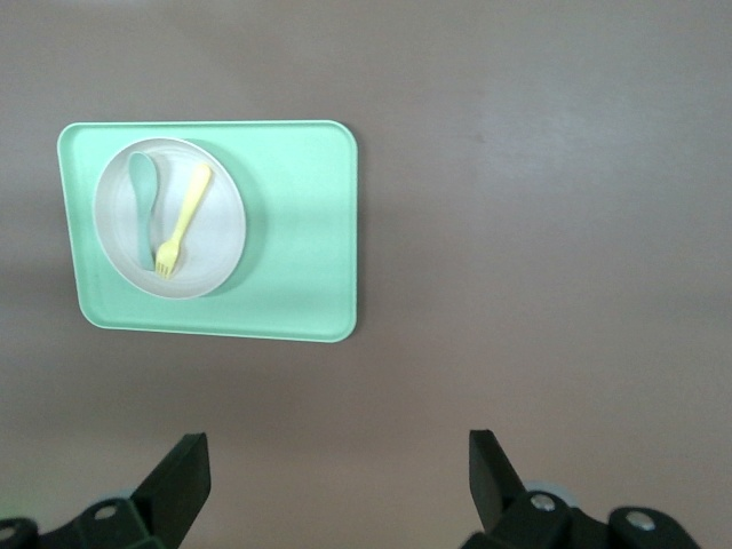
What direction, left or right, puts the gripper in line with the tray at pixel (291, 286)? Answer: left
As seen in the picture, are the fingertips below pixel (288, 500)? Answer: no
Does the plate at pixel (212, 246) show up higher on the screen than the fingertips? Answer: yes
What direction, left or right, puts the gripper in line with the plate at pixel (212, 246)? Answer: left
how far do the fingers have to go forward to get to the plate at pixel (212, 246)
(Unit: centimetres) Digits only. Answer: 40.4
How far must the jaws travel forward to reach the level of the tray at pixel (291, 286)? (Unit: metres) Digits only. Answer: 0.397
